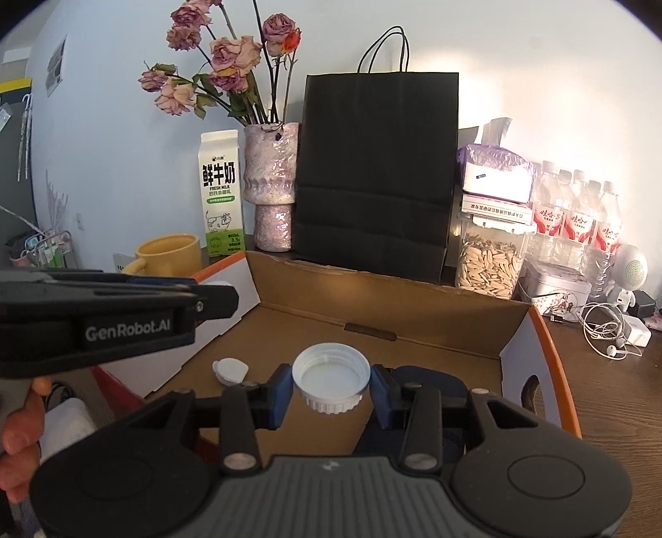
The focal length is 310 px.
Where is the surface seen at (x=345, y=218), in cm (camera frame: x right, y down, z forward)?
(2.2, -12.9, 48.4)

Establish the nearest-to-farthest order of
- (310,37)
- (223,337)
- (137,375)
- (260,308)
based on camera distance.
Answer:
(137,375) → (223,337) → (260,308) → (310,37)

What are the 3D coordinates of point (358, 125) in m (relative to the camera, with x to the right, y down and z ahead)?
(0.040, -0.266, 0.417)

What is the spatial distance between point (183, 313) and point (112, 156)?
119.1cm

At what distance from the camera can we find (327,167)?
0.46 m

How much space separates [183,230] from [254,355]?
675 millimetres

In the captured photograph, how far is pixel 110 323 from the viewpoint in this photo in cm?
7.0

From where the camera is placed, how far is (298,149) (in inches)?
19.10

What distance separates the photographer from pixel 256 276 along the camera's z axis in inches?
14.38

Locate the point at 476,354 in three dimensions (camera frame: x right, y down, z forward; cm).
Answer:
(15.3, 5.9, 29.7)

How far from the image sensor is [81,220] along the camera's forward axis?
1.11 m

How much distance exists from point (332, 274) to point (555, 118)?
1.562ft

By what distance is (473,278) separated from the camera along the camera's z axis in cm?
42.7

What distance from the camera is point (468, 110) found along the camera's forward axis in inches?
16.48

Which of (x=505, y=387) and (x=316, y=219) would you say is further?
(x=316, y=219)

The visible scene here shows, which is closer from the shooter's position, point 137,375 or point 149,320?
point 149,320

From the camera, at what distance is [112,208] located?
0.95 m

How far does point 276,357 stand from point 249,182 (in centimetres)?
35.6

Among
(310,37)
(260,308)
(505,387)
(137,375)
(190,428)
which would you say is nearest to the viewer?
(190,428)

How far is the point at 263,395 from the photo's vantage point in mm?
100

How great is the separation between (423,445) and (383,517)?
2.5 cm

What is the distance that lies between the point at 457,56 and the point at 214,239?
55.6 cm

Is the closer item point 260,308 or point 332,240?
point 260,308
